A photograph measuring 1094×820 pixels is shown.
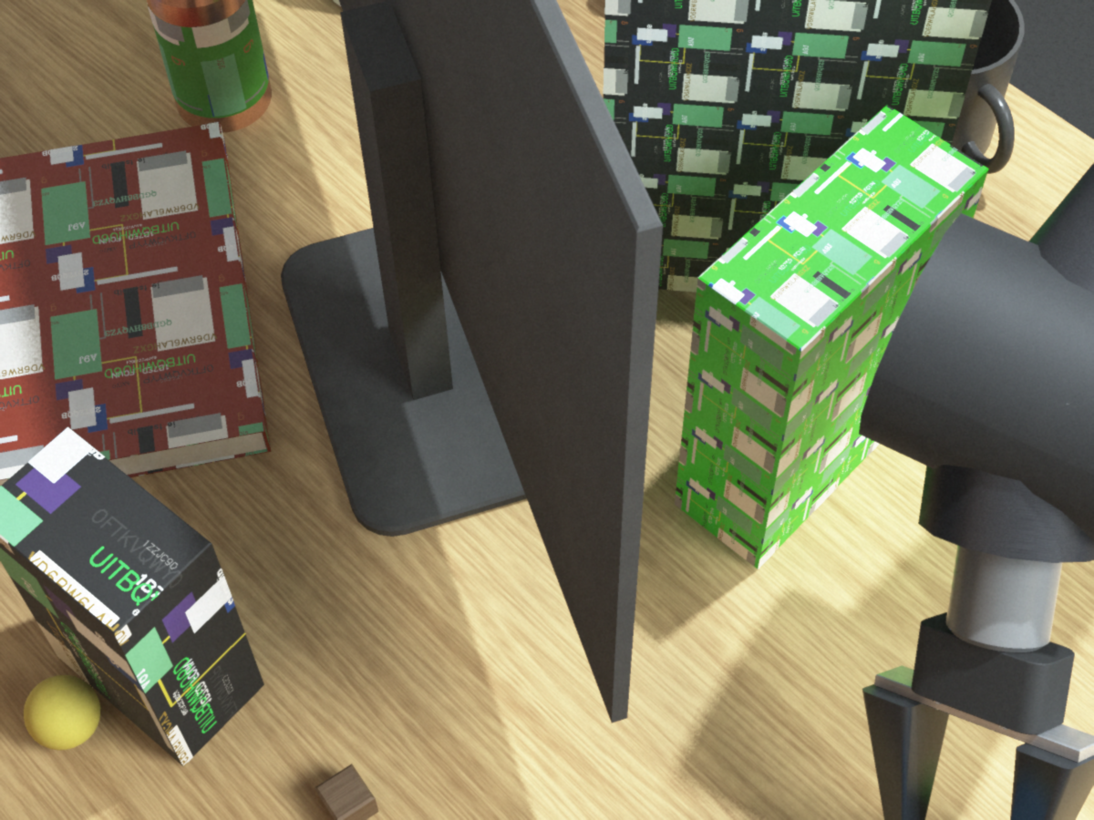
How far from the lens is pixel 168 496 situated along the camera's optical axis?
3.365 ft

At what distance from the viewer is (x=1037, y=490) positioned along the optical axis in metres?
0.724

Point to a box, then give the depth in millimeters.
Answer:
(810, 330), 813 millimeters

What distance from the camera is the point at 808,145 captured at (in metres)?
0.973

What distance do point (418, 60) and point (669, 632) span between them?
0.353 m

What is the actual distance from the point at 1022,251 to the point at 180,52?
601 mm

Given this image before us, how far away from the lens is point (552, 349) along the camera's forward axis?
694 mm

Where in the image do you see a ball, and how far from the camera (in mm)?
(62,712), 913 mm

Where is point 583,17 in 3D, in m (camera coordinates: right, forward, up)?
(0.026, 1.231, 0.278)

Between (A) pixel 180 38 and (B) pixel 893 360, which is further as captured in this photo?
(A) pixel 180 38

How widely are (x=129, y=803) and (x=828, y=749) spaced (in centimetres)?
37.5

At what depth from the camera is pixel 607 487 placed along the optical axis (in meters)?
0.661

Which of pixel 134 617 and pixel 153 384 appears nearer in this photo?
pixel 134 617

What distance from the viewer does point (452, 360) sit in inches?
41.86

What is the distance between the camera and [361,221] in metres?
1.135

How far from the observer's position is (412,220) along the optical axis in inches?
35.77

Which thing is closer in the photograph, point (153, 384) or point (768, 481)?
point (768, 481)

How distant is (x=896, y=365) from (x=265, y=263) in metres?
0.515

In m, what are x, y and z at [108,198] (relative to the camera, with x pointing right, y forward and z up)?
(-0.282, 1.117, 0.136)
